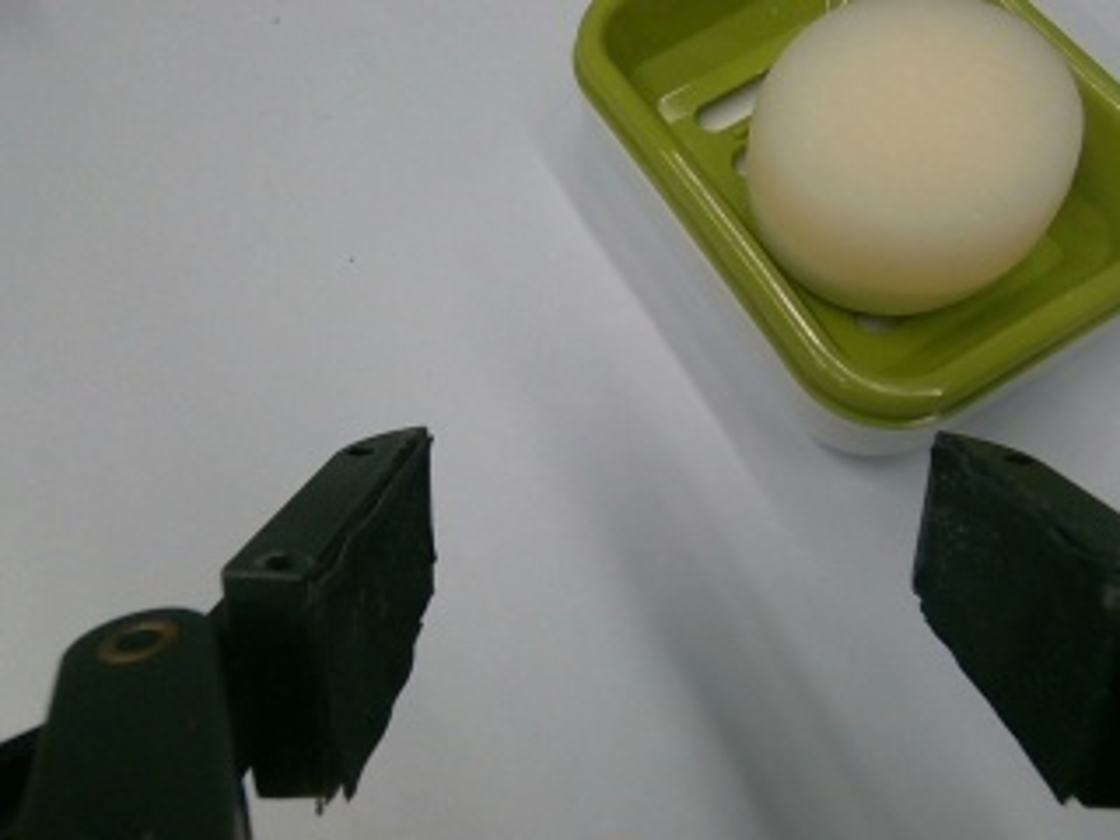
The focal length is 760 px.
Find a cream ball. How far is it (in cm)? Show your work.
Pixel: (915, 141)
Edge pixels: (747, 157), (1076, 157)
Size in pixels = 1076 − 747 = 329 px
Actual size ≈ 6.4 cm
Distance from the camera = focal length × actual size ÷ size in pixels = 760 × 6.4 ÷ 329 = 14.8 cm
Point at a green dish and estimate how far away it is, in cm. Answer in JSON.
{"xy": [670, 54], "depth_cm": 19.9}
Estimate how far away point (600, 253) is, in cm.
20.1
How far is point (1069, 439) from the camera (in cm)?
17.3
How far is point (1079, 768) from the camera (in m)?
0.069
